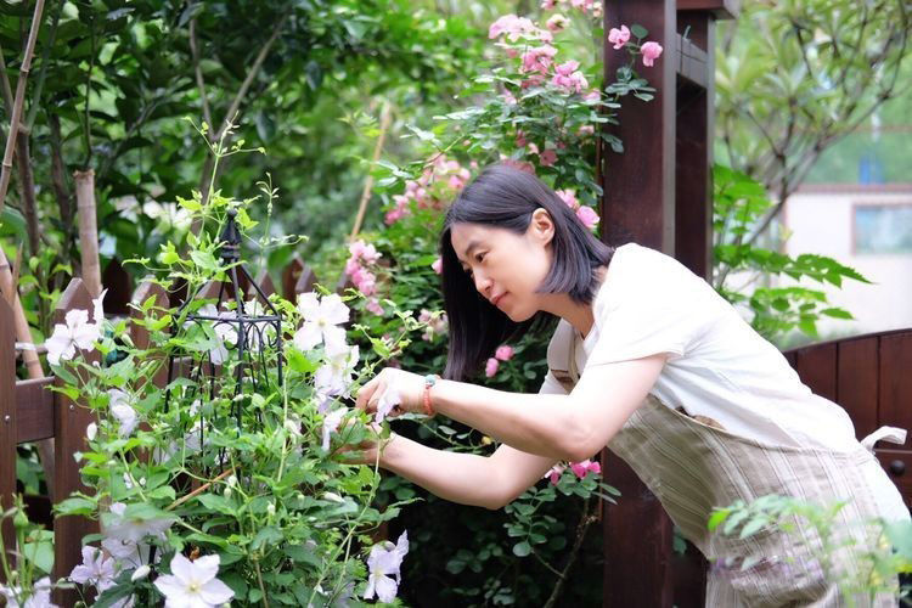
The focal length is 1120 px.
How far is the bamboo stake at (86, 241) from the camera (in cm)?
236.5
